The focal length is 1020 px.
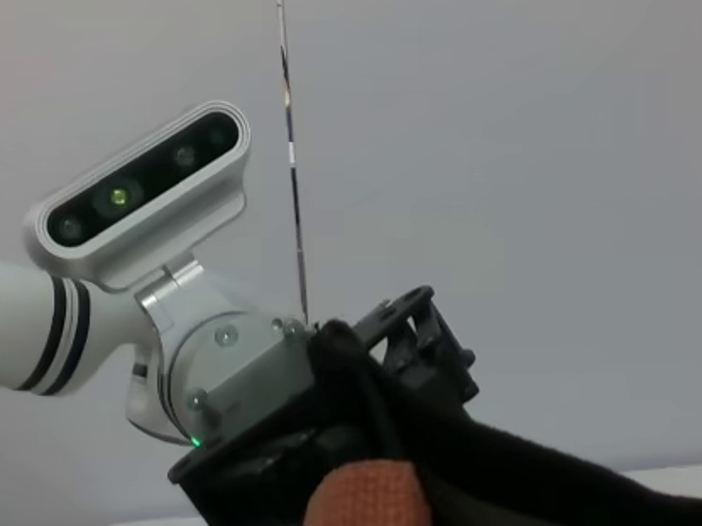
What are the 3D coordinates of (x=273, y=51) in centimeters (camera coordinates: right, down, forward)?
(-5.7, -15.4, 76.0)

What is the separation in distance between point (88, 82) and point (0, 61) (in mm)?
61

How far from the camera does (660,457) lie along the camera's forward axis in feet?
2.836

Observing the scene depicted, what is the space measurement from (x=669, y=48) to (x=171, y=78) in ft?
1.224

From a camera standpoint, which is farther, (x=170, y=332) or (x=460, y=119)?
(x=460, y=119)

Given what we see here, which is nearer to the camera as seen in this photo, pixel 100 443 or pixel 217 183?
pixel 217 183

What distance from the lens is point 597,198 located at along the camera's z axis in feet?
2.657

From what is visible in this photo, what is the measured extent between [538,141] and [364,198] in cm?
14.1

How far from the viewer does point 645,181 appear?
811mm

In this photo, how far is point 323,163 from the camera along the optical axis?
782mm

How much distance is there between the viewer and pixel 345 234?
79.6 centimetres

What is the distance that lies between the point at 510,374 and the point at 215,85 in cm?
32.8

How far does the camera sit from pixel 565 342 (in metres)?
0.834

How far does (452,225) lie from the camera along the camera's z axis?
0.803 meters

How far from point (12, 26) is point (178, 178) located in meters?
0.425

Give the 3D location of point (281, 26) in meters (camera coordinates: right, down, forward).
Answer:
(-0.050, -0.172, 0.757)

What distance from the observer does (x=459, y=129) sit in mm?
787

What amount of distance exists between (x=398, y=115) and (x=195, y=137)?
420 mm

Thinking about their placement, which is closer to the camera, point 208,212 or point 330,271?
point 208,212

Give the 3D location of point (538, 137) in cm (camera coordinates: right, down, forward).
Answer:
(14.4, -9.6, 79.4)

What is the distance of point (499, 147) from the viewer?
793 millimetres
